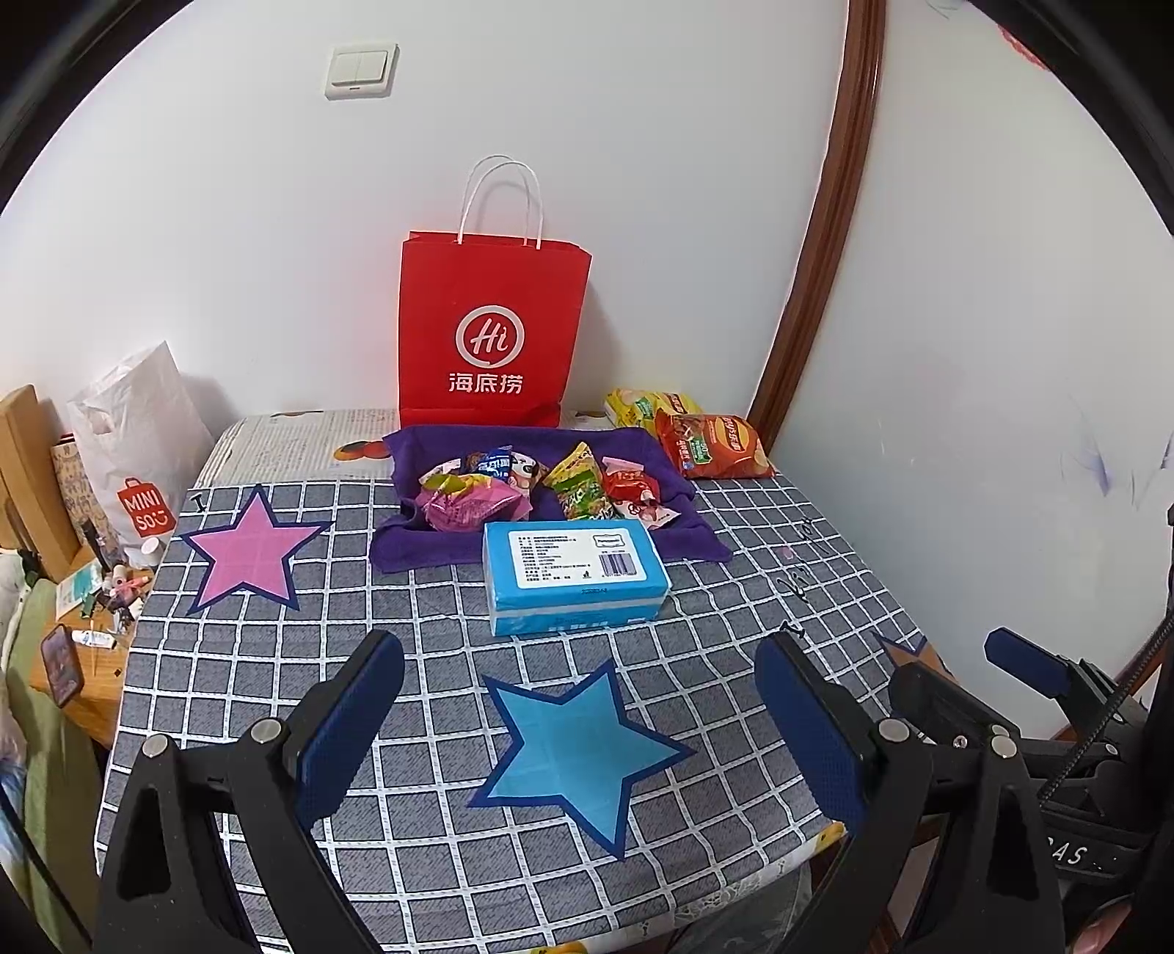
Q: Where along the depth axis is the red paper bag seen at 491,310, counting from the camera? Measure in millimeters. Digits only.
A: 492
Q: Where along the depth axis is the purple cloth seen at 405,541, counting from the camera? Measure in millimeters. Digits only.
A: 402
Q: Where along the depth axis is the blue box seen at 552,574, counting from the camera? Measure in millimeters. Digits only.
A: 371
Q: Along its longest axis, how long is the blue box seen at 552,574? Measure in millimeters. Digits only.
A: 159
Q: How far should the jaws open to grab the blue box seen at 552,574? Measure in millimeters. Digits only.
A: 99
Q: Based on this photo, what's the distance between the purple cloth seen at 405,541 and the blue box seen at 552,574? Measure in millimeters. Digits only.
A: 147
